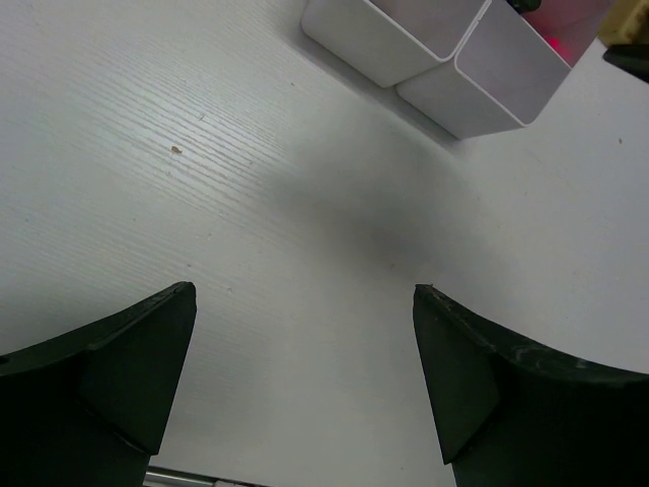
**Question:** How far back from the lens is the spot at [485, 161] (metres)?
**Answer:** 0.394 meters

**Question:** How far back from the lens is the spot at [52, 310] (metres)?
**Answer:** 0.244 meters

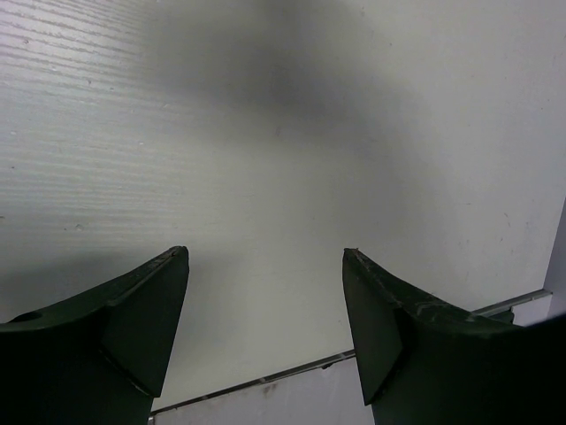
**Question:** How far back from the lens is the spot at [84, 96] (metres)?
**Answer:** 0.181 meters

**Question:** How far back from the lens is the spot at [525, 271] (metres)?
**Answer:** 0.592 meters

